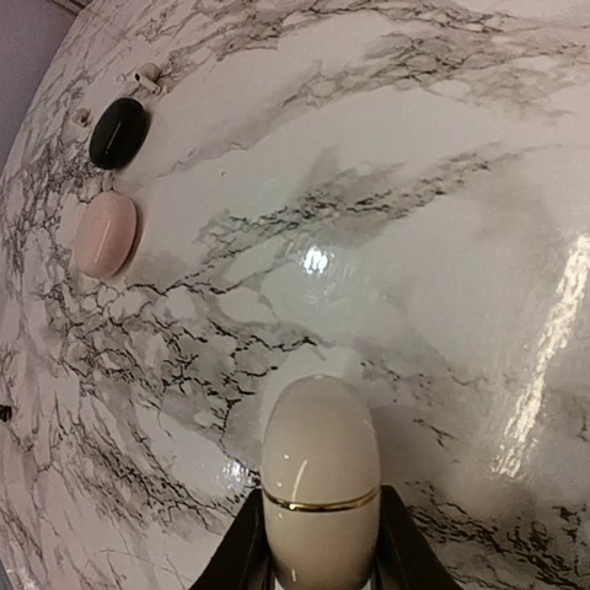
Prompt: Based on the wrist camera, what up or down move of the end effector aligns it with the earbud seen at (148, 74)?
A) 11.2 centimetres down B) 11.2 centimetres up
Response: B) 11.2 centimetres up

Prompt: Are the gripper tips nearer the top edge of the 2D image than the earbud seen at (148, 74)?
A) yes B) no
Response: B) no

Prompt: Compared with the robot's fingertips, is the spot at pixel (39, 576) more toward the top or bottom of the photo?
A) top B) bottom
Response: B) bottom

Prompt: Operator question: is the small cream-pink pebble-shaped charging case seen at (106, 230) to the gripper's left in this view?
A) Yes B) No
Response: A) Yes

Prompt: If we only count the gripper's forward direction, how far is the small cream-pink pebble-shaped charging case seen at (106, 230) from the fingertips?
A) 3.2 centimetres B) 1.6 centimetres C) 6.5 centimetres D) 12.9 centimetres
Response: D) 12.9 centimetres

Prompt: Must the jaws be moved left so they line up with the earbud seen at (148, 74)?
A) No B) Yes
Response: B) Yes

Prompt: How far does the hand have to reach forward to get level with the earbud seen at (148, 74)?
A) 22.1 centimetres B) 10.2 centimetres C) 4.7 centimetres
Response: A) 22.1 centimetres

